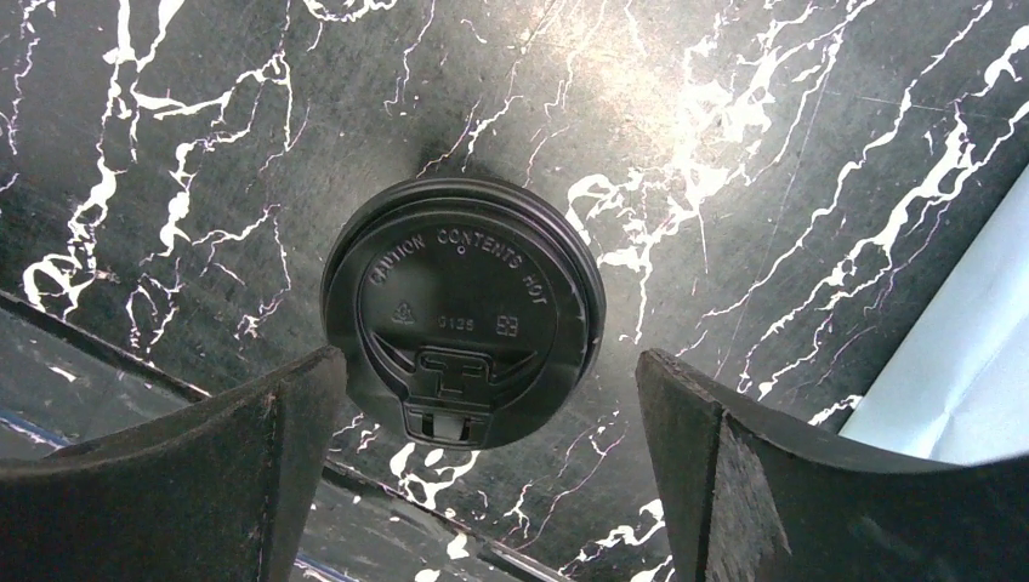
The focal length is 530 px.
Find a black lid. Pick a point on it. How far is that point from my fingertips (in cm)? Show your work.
Where the fingertips would meet: pixel (487, 358), depth ≈ 14.9 cm
Black lid: pixel (462, 287), depth ≈ 15.2 cm
Ahead = object depth − fingertip depth = 15.2 − 14.9 = 0.3 cm
Right of the fingertips ≈ -0.7 cm
Down from the fingertips ≈ -2.0 cm
Distance = √(ahead² + right² + down²) = √(0.3² + (-0.7)² + (-2.0)²) = 2.1 cm
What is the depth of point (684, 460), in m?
0.111
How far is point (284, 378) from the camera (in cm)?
11.5
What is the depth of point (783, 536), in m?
0.072
